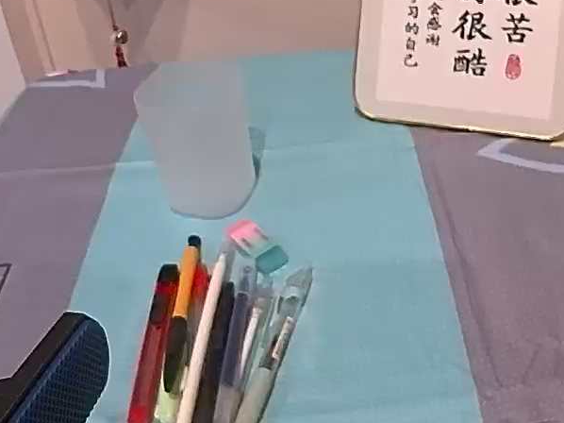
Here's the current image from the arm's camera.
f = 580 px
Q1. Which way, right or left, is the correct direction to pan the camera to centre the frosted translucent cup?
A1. left

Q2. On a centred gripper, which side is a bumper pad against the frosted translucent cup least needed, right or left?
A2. right

